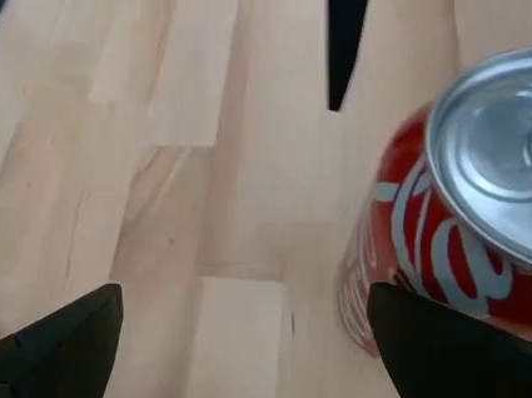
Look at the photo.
* **end-effector offset to the can seen at (486,225):** right 4.1 centimetres, up 2.9 centimetres, back 2.5 centimetres
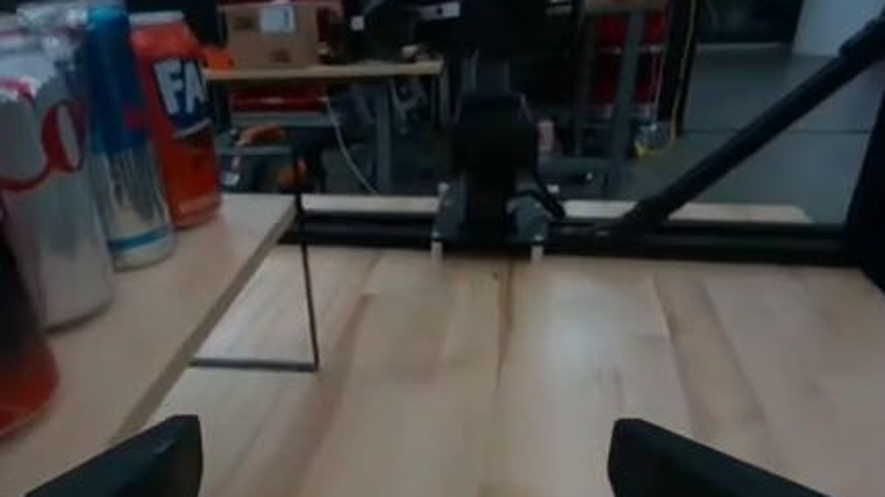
* **end-effector offset to the silver diet-cola can seen at (1,75):** left 14.8 centimetres, up 6.3 centimetres, forward 18.2 centimetres
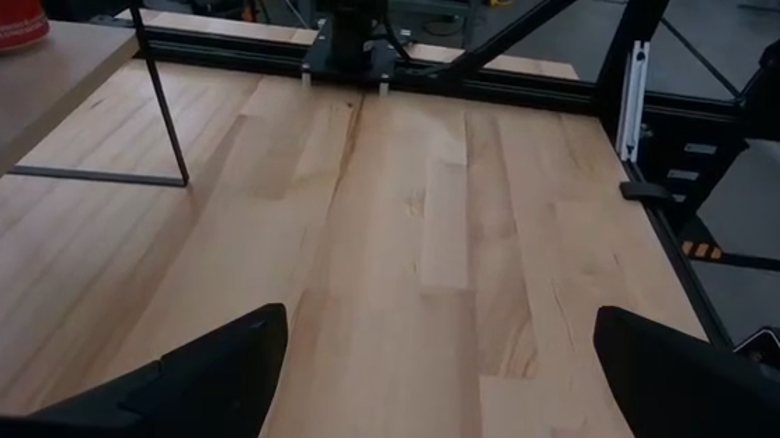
* **end-effector offset to the red can seen at (2,21):** left 25.6 centimetres, up 9.3 centimetres, forward 20.5 centimetres
